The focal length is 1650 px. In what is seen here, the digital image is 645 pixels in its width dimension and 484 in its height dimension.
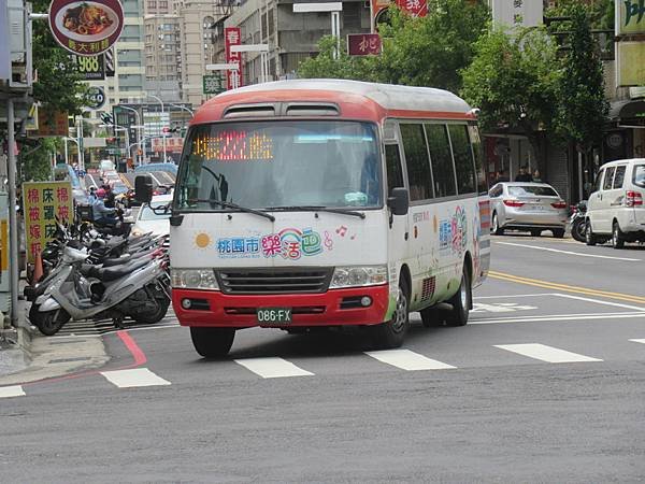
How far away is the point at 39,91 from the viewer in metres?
39.3

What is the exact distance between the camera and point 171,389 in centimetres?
1384

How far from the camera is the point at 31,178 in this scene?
74.5m

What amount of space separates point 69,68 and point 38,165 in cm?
3474

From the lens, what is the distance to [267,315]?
15.7m

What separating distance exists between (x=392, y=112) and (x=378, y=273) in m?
1.97

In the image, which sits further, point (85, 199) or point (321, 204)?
point (85, 199)

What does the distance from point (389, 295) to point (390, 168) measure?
4.41 ft

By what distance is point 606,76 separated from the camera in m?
58.2

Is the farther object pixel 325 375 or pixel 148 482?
pixel 325 375

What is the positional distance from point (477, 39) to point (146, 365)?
50.1m

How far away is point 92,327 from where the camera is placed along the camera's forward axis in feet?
75.7

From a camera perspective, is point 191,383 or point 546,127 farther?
point 546,127

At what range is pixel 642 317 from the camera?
19.8 m

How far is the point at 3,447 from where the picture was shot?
1060 cm

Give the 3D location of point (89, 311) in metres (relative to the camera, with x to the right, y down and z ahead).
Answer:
(-3.07, 0.91, 21.77)

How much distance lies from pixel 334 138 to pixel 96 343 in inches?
223

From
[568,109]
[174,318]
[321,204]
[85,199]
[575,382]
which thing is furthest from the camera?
[85,199]

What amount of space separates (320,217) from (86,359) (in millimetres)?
3876

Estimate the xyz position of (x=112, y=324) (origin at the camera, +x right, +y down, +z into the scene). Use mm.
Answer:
(-2965, 1160, 23297)

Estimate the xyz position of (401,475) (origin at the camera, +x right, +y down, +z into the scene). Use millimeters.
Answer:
(425, 1258, 8883)

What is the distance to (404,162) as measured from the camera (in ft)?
55.9

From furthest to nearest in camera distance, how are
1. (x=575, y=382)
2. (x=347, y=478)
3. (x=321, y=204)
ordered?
1. (x=321, y=204)
2. (x=575, y=382)
3. (x=347, y=478)
